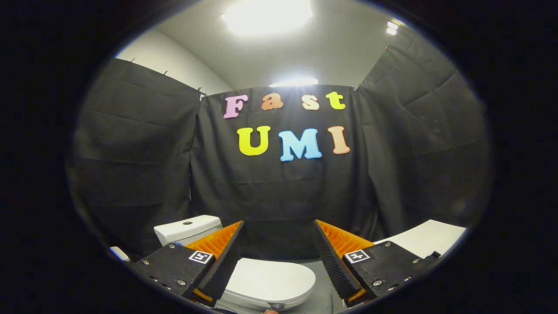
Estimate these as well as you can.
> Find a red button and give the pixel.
I can't see the red button here.
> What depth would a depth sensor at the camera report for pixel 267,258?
Around 105.1 cm
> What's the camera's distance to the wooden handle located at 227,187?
This photo doesn't show any wooden handle.
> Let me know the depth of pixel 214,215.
Around 115.6 cm
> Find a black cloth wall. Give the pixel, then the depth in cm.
279,188, 120.9 cm
